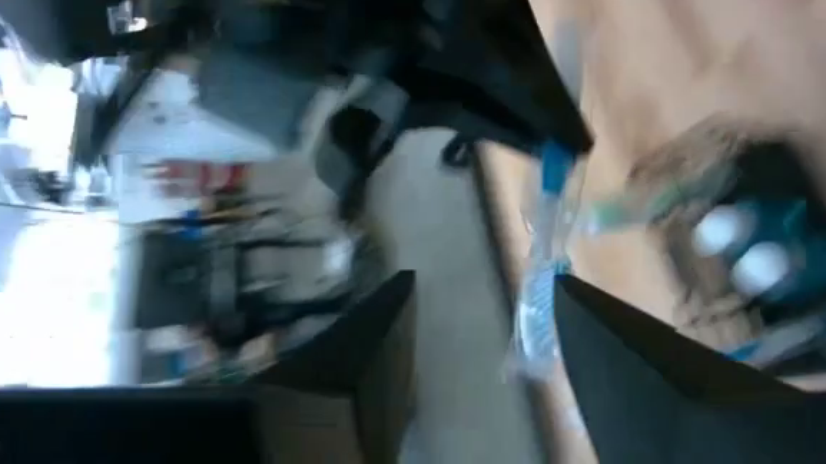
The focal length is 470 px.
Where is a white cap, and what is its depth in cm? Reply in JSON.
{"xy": [762, 268], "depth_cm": 26.1}
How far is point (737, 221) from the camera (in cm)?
28.3
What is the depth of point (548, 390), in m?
0.55
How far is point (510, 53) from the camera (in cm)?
17.7
